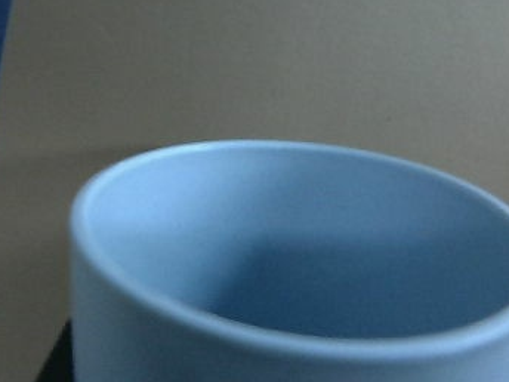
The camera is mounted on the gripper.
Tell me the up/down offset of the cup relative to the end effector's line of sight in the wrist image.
up 9 millimetres
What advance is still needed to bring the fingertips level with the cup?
5 millimetres
